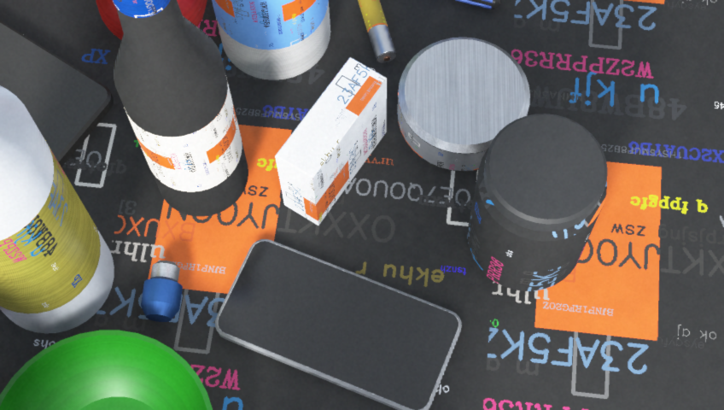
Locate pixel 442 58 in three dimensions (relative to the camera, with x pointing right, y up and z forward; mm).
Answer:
(52, 95, 762)

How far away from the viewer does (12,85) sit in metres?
0.785

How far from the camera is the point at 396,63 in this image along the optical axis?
80.1 centimetres

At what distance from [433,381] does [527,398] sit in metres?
0.058

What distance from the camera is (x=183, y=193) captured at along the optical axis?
0.726 metres

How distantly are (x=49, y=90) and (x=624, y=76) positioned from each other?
0.387 meters

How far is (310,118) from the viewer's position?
0.701 metres

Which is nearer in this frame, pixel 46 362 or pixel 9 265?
pixel 9 265

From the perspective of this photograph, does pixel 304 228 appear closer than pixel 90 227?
No

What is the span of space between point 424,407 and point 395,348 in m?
0.040

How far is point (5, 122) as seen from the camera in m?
0.555

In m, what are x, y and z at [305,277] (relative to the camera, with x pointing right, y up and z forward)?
(-0.035, -0.045, 0.732)

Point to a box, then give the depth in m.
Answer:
(333, 141), 0.695 m

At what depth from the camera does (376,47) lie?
0.792 meters

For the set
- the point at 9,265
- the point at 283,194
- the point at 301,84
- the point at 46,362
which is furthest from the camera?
the point at 301,84

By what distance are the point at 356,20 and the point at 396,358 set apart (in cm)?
24.6

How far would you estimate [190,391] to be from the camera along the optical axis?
2.243 ft

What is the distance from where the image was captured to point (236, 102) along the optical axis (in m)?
0.791

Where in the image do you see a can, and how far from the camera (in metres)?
(459, 101), 0.749 metres
